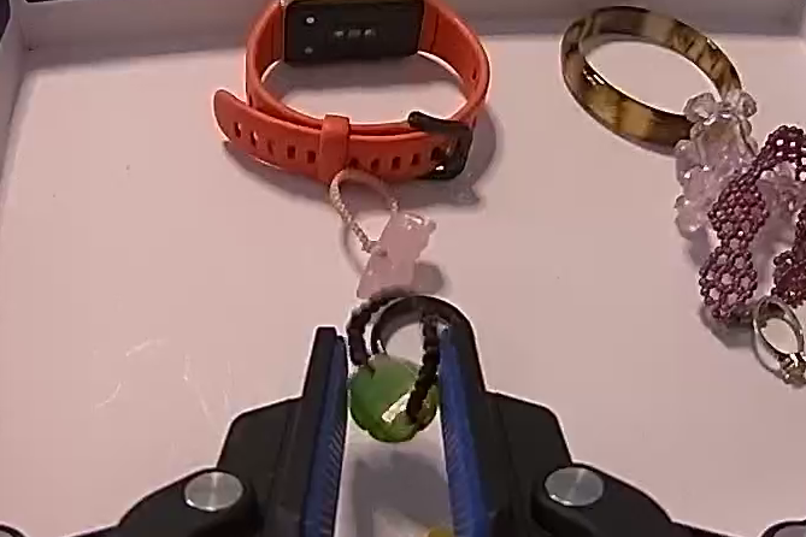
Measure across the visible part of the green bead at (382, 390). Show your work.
True size ~ 1.5 cm
Edge pixels: (364, 366), (415, 434)
Apparent size = sqrt((415 - 364)**2 + (434 - 366)**2) = 85 px
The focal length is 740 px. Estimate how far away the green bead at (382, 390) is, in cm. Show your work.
Depth = focal length * true size / apparent size = 740 * 1.5 / 85 = 13.1 cm
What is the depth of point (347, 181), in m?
0.183
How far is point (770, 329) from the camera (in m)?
0.167
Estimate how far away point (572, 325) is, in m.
0.164
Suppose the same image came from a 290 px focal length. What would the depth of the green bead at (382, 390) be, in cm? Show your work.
Depth = focal length * true size / apparent size = 290 * 1.5 / 85 = 5.1 cm
